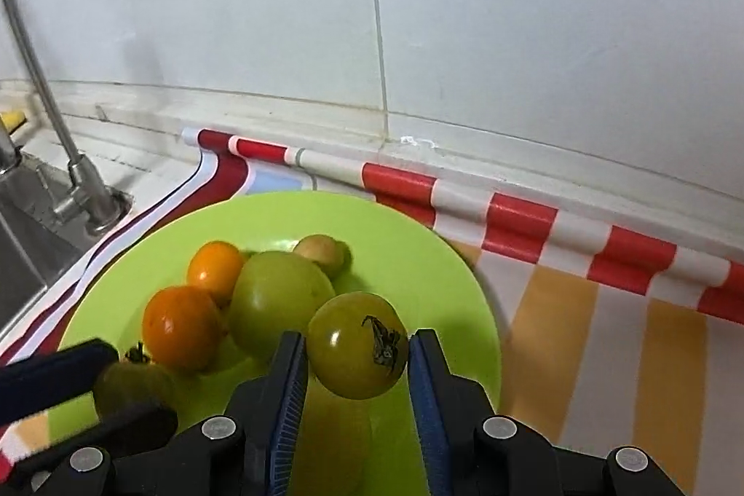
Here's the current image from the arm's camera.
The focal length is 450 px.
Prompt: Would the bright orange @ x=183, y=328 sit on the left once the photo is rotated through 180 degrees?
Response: No.

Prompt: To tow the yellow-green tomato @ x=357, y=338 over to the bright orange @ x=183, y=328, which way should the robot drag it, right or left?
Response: Left.

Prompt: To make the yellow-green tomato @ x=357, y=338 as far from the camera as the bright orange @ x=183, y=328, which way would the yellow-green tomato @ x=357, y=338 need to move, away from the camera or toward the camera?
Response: Away from the camera.

